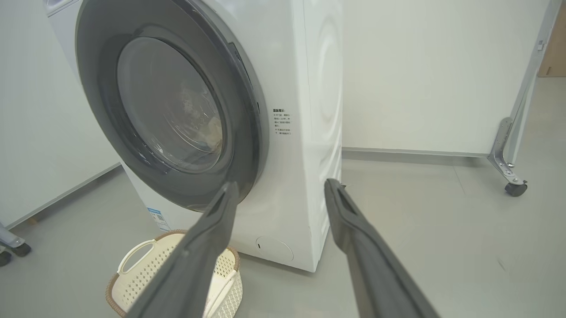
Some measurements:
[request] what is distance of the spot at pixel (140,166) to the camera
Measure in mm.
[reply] 571 millimetres
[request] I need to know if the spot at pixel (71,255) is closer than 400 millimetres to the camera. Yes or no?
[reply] no
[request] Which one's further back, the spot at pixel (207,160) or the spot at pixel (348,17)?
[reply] the spot at pixel (348,17)
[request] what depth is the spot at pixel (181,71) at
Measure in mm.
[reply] 435 millimetres
